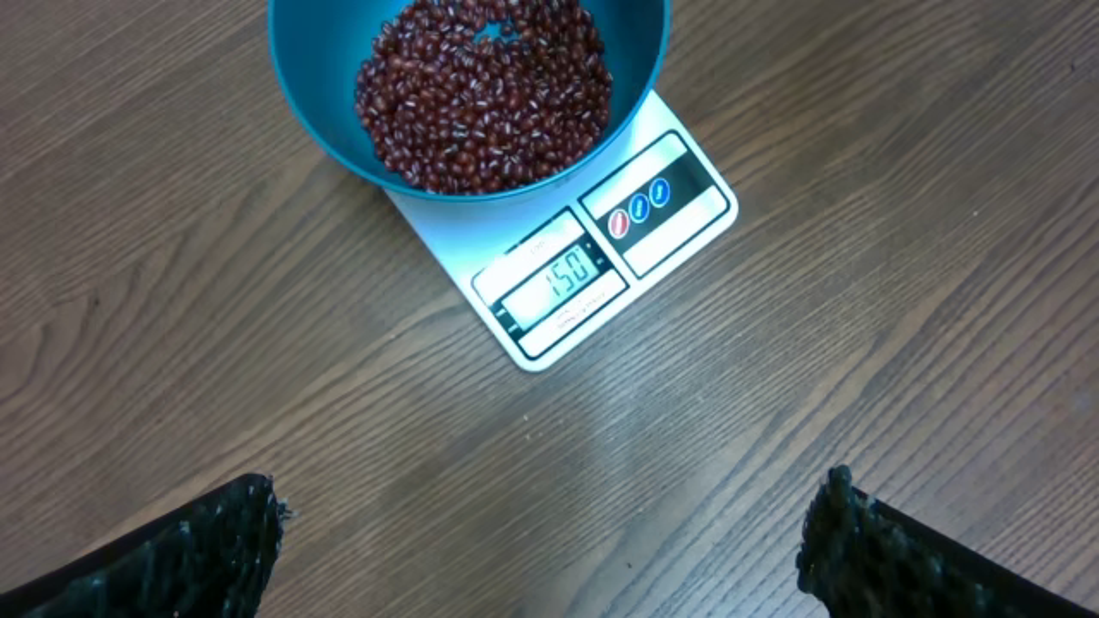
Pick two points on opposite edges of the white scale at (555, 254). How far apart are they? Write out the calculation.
Actual size ≈ 15.1 cm
Opposite edges: (459, 286), (679, 122)
Apparent size = √((679 - 459)² + (286 - 122)²) = 274 px
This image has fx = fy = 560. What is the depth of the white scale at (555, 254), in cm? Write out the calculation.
Depth = focal length × actual size / apparent size = 560 × 15.1 / 274 = 30.9 cm
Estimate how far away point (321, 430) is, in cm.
30.9
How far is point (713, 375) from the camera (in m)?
0.313
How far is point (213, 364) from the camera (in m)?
0.314
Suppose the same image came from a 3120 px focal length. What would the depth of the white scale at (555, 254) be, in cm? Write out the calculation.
Depth = focal length × actual size / apparent size = 3120 × 15.1 / 274 = 171.9 cm
